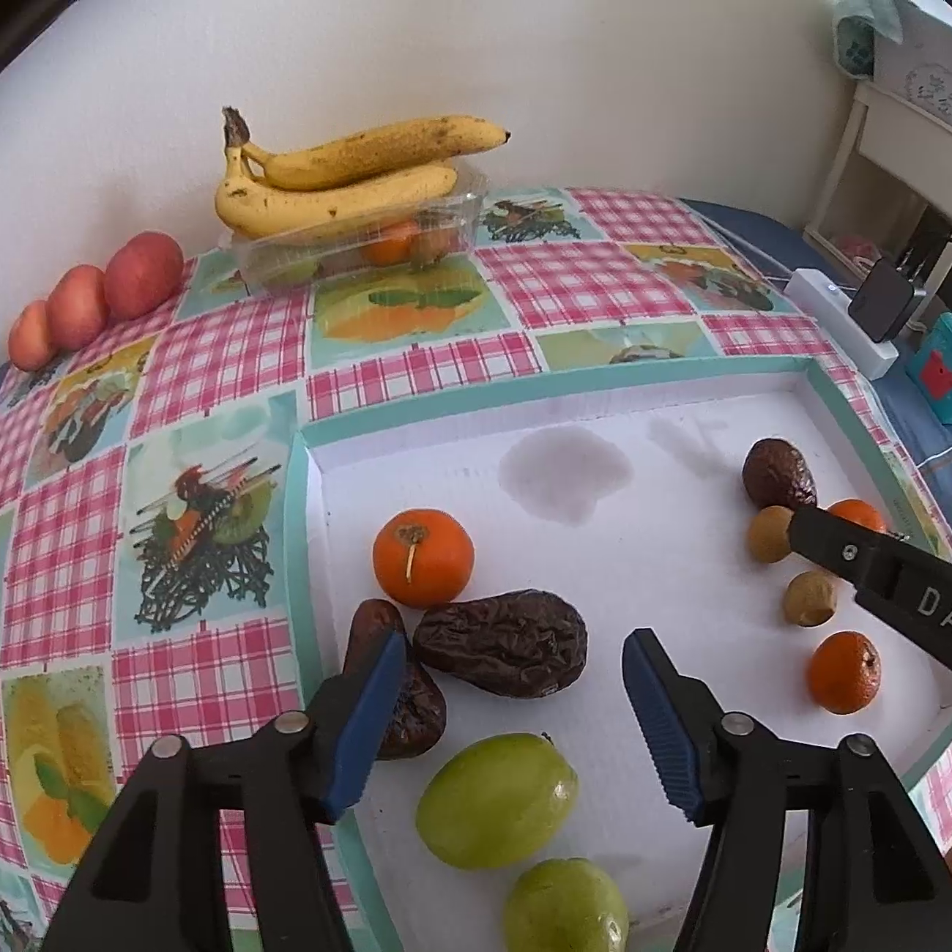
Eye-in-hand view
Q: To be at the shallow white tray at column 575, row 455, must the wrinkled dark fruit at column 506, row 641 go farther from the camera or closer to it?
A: farther
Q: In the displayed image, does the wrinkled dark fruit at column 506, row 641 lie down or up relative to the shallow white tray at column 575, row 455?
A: down
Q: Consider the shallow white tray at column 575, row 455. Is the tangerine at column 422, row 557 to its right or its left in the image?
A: left
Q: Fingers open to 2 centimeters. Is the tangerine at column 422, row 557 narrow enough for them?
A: No
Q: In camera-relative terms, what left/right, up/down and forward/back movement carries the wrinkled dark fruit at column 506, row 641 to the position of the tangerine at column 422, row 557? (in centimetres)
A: left: 2.7, then up: 2.5, then forward: 1.0
